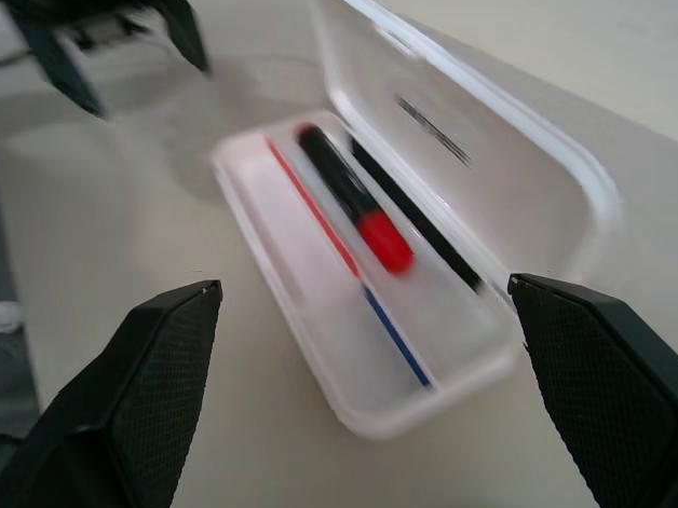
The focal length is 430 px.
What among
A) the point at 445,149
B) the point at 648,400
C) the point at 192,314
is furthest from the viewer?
the point at 445,149

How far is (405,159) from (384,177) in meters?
0.017

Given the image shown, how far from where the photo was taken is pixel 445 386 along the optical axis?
0.180 m

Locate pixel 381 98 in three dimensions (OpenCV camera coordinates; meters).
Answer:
(0.024, -0.087, 0.236)

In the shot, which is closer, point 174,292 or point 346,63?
point 174,292

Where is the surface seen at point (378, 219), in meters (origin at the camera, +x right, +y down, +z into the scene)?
(0.021, -0.019, 0.233)

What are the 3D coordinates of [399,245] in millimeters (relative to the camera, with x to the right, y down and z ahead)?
(32, -5, 225)

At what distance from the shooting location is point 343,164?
0.859 feet

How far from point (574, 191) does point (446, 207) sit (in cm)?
9.0

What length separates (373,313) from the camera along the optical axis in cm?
21.1

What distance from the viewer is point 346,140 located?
0.925ft

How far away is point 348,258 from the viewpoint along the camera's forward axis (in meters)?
0.233

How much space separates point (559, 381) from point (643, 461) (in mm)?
22

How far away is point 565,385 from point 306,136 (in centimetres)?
23.3

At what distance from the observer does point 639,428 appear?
0.200 feet

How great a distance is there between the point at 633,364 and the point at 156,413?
7.2 centimetres

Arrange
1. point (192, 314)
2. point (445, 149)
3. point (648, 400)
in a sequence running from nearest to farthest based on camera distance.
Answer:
point (648, 400), point (192, 314), point (445, 149)

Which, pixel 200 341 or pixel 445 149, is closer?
pixel 200 341

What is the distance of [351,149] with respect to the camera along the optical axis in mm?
277

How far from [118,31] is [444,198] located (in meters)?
0.222

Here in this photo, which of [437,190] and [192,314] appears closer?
[192,314]

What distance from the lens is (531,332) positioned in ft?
0.306

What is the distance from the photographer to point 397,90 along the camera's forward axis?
213 mm
